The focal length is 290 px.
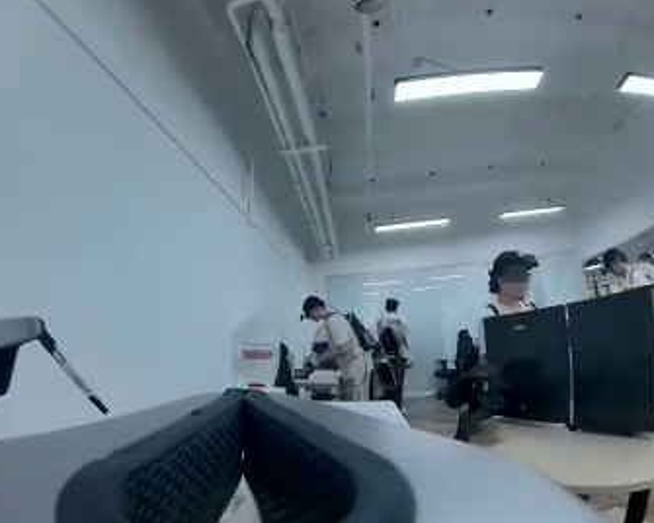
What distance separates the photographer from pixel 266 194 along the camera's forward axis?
2978 mm

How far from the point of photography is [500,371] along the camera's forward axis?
133.9 centimetres

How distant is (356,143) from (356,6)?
277.2 centimetres

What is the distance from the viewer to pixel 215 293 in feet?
5.426

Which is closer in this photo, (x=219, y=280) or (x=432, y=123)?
(x=219, y=280)

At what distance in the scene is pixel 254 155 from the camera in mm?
2681

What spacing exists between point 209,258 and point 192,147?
2.153 feet

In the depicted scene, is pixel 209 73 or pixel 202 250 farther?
pixel 209 73

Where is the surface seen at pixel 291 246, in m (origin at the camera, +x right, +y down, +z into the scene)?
(-0.491, -0.207, 4.200)

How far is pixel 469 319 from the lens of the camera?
5.428 metres

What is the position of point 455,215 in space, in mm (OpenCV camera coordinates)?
(2532, -860, 5794)

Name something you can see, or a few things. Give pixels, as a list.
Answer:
- pen (77, 379)

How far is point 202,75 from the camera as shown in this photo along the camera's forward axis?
1.634 metres

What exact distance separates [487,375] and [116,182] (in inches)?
61.24

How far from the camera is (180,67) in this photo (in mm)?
1345

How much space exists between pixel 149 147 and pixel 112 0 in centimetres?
69.4

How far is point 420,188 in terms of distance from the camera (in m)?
5.340

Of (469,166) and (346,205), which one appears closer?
(469,166)
